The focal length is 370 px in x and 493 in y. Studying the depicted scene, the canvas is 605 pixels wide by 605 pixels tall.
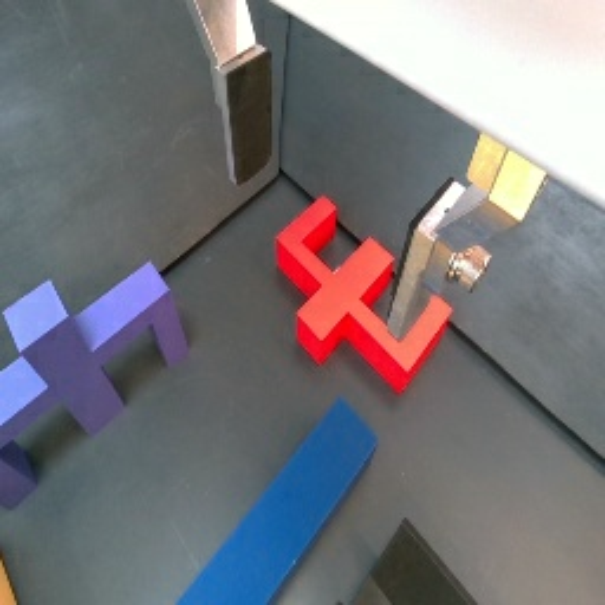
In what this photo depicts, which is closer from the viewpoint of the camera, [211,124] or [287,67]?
[211,124]

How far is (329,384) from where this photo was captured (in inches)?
12.58

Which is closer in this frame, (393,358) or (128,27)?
(393,358)

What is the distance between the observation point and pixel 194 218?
1.260ft

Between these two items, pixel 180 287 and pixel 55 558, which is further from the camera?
pixel 180 287

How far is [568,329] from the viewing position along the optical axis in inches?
11.45

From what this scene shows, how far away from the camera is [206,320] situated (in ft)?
1.146

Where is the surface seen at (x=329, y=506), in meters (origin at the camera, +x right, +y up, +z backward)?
(0.022, -0.098, -0.239)

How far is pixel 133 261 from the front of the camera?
1.159ft

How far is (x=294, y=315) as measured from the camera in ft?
1.158

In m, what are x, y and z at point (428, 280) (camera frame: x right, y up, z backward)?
(0.042, 0.006, -0.117)

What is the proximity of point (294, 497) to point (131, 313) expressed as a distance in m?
0.152

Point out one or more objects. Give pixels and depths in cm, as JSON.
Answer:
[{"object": "purple block", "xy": [83, 355], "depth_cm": 25.2}]

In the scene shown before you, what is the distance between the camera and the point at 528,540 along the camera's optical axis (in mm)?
263

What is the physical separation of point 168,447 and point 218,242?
171 millimetres

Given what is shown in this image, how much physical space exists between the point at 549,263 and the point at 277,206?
26.5cm

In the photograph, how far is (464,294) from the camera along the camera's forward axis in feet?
1.104

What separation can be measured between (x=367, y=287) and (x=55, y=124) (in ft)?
0.954
